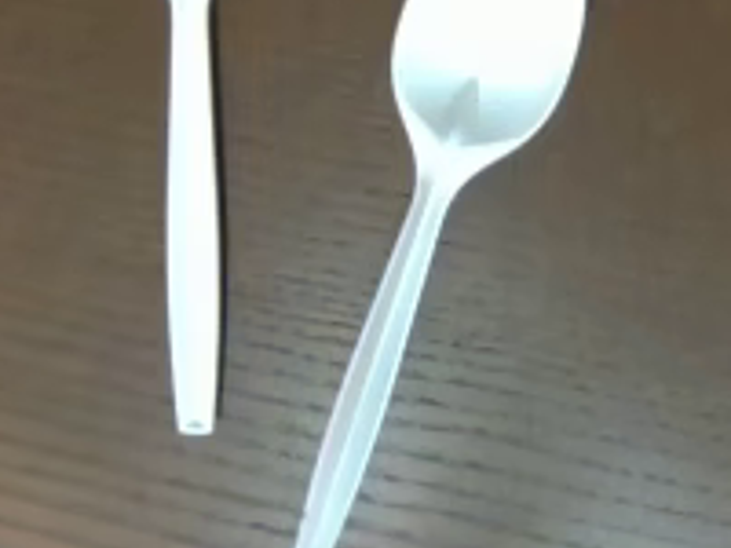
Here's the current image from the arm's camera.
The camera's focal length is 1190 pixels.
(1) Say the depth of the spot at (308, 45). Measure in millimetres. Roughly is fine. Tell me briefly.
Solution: 266 mm, roughly.
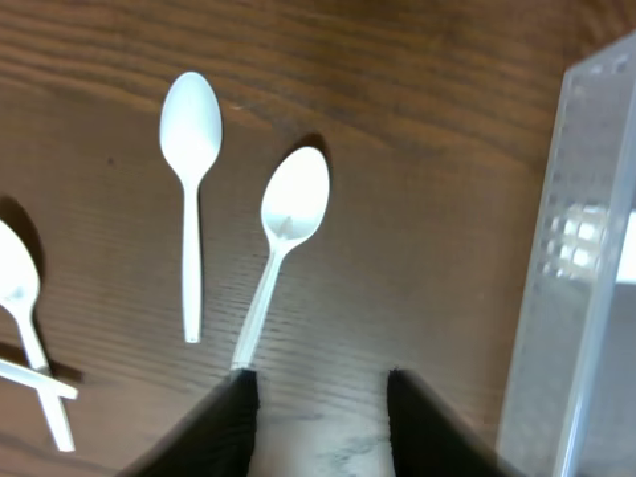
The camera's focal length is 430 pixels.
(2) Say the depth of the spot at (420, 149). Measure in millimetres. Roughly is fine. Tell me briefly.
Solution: 265 mm, roughly.
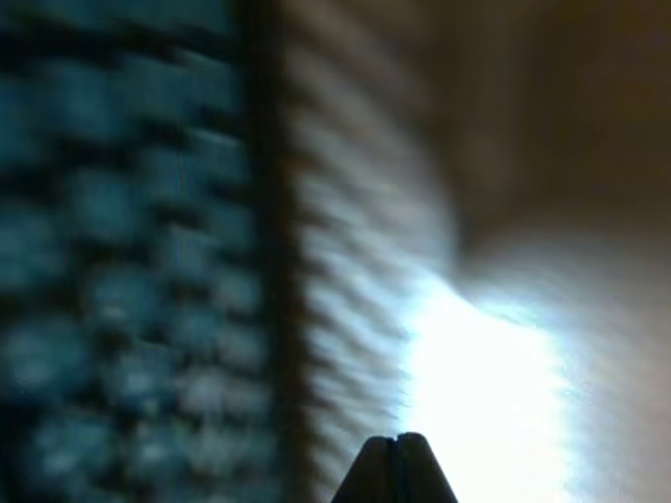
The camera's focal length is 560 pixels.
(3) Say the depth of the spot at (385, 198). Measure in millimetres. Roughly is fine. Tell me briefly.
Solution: 119 mm, roughly.
